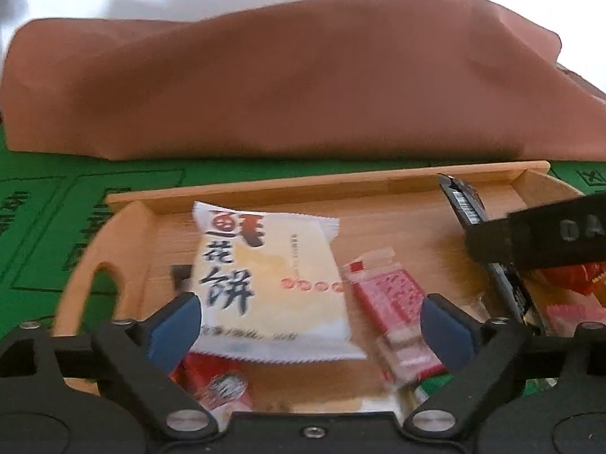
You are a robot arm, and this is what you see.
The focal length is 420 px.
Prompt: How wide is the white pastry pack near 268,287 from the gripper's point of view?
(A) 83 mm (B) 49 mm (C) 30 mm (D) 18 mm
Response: (A)

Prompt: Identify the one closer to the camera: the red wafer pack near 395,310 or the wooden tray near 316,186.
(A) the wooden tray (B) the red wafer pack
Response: (B)

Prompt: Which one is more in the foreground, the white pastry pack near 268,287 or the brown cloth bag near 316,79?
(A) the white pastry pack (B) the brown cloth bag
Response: (A)

